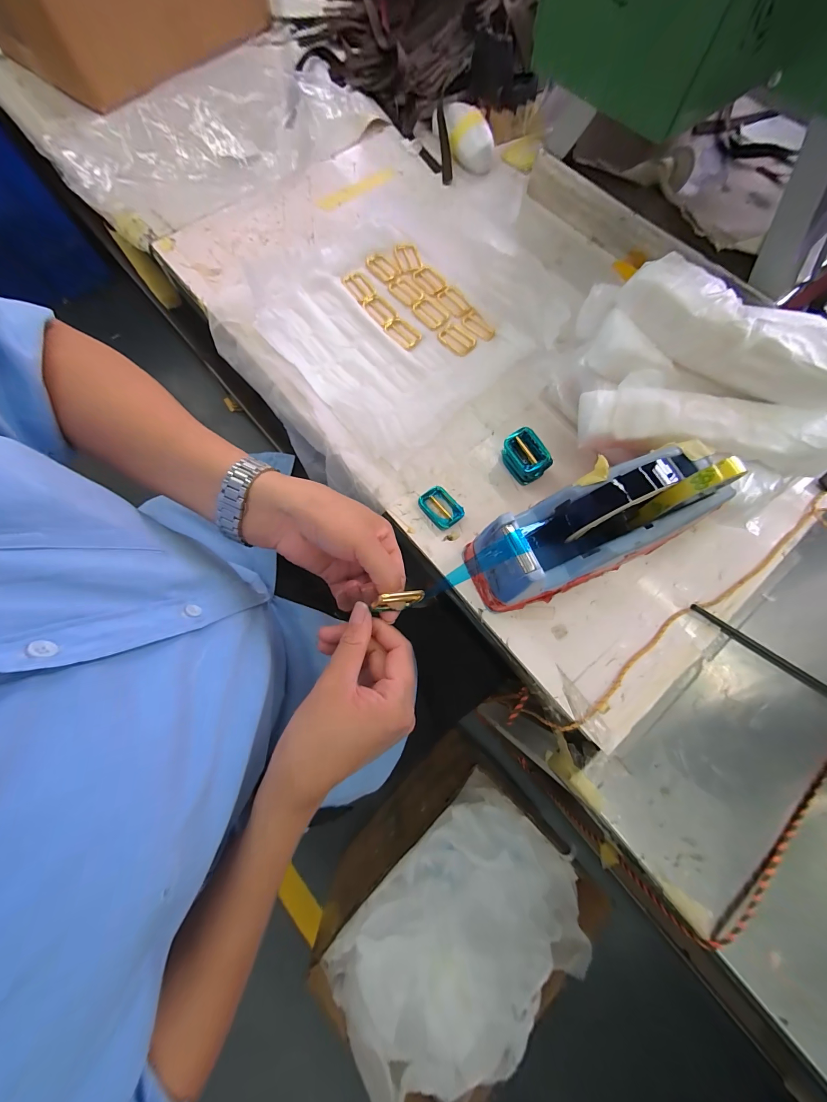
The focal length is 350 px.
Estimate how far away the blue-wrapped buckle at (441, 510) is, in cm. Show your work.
Edges: (425, 491), (456, 524)
Actual size ≈ 4.6 cm
Size in pixels = √((456 - 425)² + (524 - 491)²) = 45 px
Distance = focal length × actual size / size in pixels = 350 × 4.6 / 45 = 35.8 cm
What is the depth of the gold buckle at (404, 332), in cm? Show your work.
Edges: (389, 321), (416, 345)
Actual size ≈ 4.4 cm
Size in pixels = √((416 - 389)² + (345 - 321)²) = 36 px
Distance = focal length × actual size / size in pixels = 350 × 4.4 / 36 = 42.8 cm
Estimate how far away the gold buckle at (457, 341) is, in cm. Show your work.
Edges: (442, 328), (471, 351)
Actual size ≈ 4.6 cm
Size in pixels = √((471 - 442)² + (351 - 328)²) = 37 px
Distance = focal length × actual size / size in pixels = 350 × 4.6 / 37 = 43.5 cm
